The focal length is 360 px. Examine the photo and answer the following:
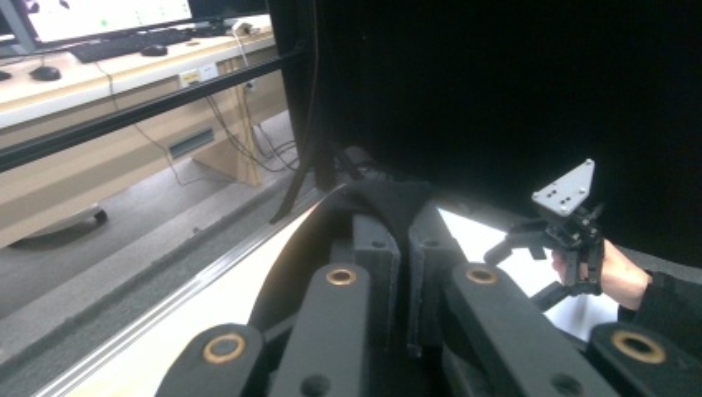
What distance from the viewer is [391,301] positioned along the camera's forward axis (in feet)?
0.272

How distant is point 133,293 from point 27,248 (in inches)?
26.39

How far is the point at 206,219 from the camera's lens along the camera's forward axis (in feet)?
5.673

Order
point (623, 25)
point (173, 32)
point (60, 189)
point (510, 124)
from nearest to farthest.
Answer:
point (623, 25) < point (510, 124) < point (60, 189) < point (173, 32)

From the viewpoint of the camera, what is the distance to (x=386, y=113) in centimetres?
148.9

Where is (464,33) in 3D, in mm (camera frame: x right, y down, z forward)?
(349, -510, 1104)

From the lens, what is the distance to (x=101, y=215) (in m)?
1.738

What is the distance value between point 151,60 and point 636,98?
1.559 m

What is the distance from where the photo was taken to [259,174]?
75.67 inches

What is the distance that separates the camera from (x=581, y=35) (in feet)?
2.925

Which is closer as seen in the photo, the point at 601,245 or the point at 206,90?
the point at 601,245

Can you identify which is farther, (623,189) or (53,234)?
(53,234)

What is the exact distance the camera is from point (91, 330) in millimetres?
1251

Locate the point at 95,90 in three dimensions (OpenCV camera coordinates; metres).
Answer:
(-0.844, -0.358, 1.173)

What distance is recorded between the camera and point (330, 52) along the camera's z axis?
1.500 meters

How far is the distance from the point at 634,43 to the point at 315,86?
3.515 ft

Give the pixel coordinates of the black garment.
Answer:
[389,199]

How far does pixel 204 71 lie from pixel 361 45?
0.660m
